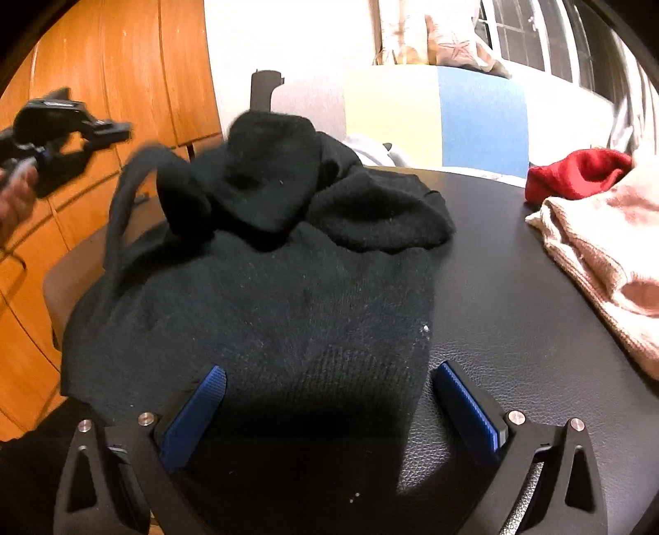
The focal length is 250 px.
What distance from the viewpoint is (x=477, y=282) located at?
170 mm

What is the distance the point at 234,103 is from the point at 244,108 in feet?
0.277

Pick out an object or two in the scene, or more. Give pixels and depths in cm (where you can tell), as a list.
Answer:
- black round table (515, 313): 14.1 cm
- red garment (577, 173)
- black knit sweater (264, 296): 14.7 cm
- pink knit garment (601, 255)

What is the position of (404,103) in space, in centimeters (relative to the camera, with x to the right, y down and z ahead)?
(28.9, -70.5, 75.4)

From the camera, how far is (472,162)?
0.766m

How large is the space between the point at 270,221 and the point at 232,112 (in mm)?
1545

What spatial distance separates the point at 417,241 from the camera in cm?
19.0

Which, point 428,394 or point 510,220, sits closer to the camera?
point 428,394

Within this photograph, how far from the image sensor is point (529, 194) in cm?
27.0

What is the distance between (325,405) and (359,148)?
0.886 m

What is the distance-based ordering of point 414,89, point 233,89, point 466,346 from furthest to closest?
point 233,89 > point 414,89 > point 466,346

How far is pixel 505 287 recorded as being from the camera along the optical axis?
0.530ft

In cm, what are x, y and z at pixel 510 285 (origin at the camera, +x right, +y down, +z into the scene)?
(14.3, -0.1, 16.2)

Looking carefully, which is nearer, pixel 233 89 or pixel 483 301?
pixel 483 301

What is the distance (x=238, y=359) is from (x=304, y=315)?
42mm

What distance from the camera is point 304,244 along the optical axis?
0.188 m

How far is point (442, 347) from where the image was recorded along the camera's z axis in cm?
13.1

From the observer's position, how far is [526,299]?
14.9cm
